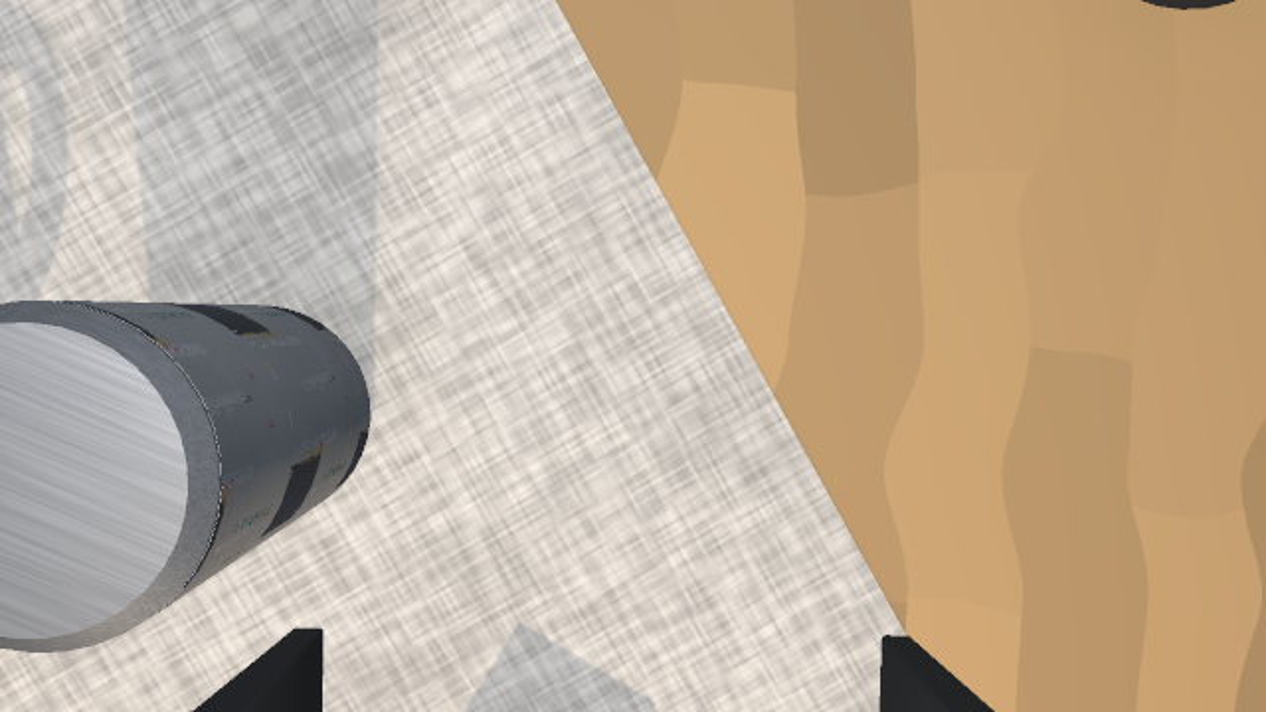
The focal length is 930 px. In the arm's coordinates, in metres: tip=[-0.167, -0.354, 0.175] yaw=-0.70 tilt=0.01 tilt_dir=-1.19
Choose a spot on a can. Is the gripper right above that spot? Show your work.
Can: pixel (157, 453)
Spot straight below the gripper: (602, 473)
Offset right in the picture: about -0.081 m
Offset up in the picture: about 0.023 m
Picture right, in the arm's axes = (cos(yaw), sin(yaw)) = (cos(-0.70), sin(-0.70)) = (0.765, -0.644)
Picture up, in the arm's axes = (-sin(yaw), cos(yaw)) = (0.644, 0.765)
Move = offset right * picture right + offset up * picture up = -0.081 * (0.765, -0.644) + 0.023 * (0.644, 0.765) = (-0.047, 0.070) m
Goal = tip + move = (-0.167, -0.354) + (-0.047, 0.070) = (-0.214, -0.284) m
Distance to move = sqrt((-0.047)^2 + 0.070^2) = 0.084 m
Lined up (within 0.02 m)? 0.084 >= 0.02, so no
